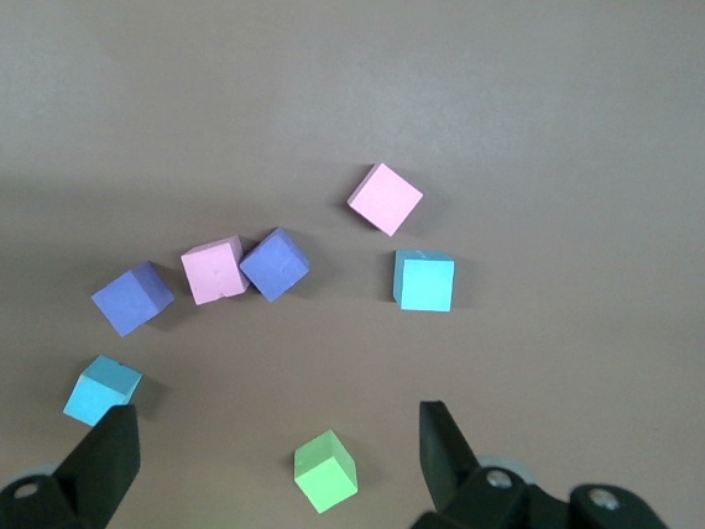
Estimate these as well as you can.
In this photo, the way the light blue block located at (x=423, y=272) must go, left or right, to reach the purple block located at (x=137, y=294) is left.
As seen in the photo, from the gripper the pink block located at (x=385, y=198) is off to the right.
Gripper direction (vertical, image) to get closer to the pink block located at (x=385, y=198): up.
